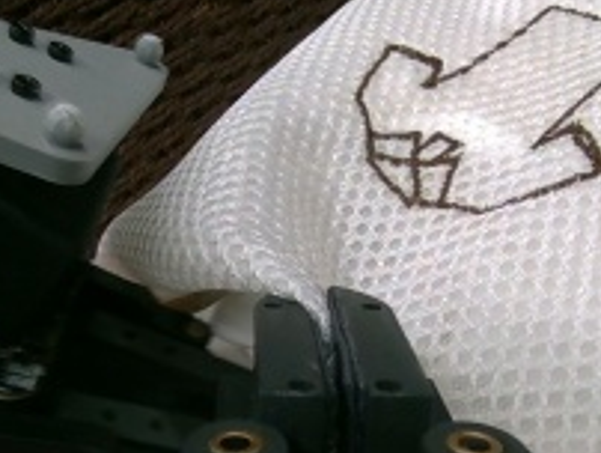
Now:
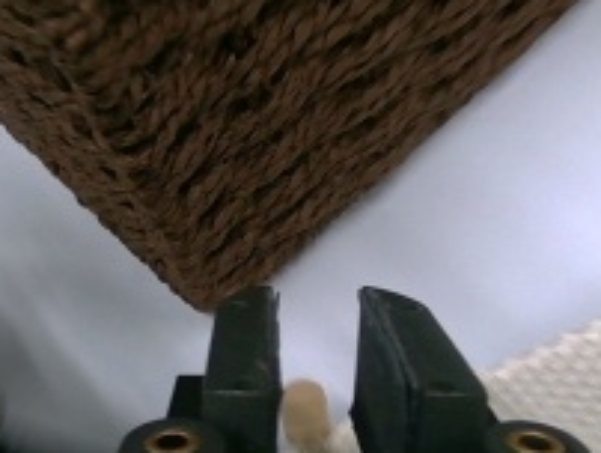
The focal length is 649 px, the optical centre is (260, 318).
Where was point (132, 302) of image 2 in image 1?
hidden
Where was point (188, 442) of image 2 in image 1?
on the gripper
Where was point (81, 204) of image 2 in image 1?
out of view
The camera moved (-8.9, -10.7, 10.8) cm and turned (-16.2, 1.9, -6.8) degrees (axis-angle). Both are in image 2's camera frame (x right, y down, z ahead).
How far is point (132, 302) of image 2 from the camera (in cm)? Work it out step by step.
In image 1: hidden, so can't triangulate
Depth ≈ 18.0 cm
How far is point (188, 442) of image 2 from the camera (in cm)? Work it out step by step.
In image 1: it moves with the camera, so can't triangulate
Depth ≈ 7.2 cm
